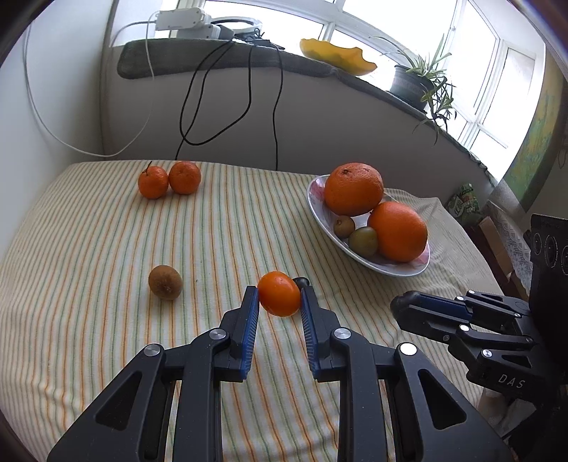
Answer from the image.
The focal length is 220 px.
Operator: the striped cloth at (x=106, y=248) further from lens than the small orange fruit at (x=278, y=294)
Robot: Yes.
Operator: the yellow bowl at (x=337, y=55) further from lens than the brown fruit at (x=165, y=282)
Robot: Yes.
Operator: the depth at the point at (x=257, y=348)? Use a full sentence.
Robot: The depth of the point at (x=257, y=348) is 13.8 cm.
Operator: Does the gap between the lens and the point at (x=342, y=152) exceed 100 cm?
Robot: No.
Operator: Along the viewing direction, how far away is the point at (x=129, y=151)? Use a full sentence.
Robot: The estimated depth of the point at (x=129, y=151) from the camera is 36.0 cm.
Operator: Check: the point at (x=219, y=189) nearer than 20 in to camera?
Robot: Yes.
